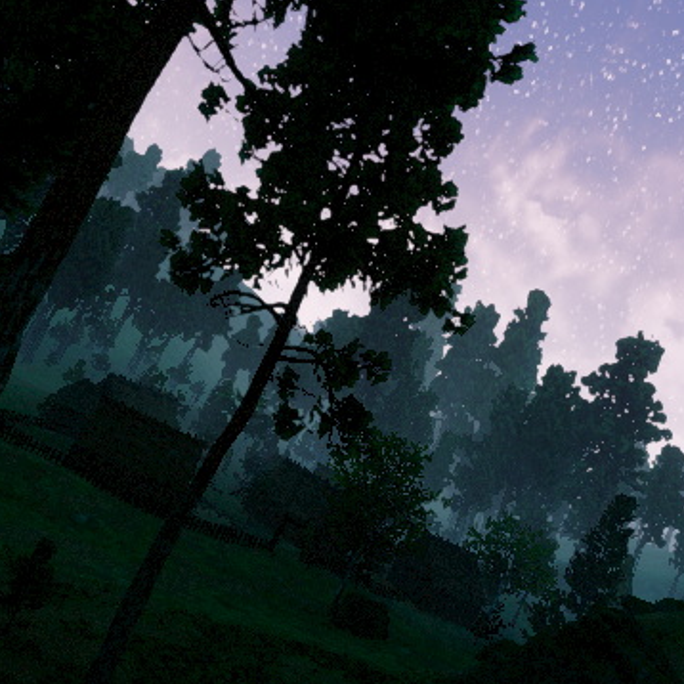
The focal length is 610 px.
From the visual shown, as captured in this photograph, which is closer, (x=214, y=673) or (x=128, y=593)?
(x=128, y=593)

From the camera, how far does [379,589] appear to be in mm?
72947

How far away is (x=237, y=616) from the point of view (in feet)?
128

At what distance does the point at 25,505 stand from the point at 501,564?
5683 cm

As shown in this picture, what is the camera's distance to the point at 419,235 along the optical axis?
1834cm

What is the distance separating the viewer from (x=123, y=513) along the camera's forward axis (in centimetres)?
5051

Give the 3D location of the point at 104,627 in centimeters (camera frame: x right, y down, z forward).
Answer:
(-1115, 1308, 2956)

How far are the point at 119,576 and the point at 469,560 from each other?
5380 centimetres

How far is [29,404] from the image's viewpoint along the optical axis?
7732 centimetres

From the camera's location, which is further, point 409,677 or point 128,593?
point 409,677

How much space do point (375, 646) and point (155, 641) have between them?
17.1 meters

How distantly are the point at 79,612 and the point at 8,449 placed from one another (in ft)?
76.9

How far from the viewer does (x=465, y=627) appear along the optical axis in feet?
262

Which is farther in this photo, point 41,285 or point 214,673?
point 214,673

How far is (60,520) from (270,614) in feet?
51.5

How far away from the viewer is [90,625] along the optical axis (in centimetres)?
2903

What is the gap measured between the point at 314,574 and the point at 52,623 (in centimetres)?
3886

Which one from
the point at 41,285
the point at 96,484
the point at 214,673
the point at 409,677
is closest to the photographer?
the point at 41,285

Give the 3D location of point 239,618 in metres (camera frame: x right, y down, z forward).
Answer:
(-6.29, 16.33, 38.62)

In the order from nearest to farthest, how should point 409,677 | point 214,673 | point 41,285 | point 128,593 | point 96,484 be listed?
1. point 41,285
2. point 128,593
3. point 214,673
4. point 409,677
5. point 96,484

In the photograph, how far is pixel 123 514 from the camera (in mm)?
50115

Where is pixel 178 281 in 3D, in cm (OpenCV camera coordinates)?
(-542, -205, 1975)

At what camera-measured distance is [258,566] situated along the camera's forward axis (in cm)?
5560
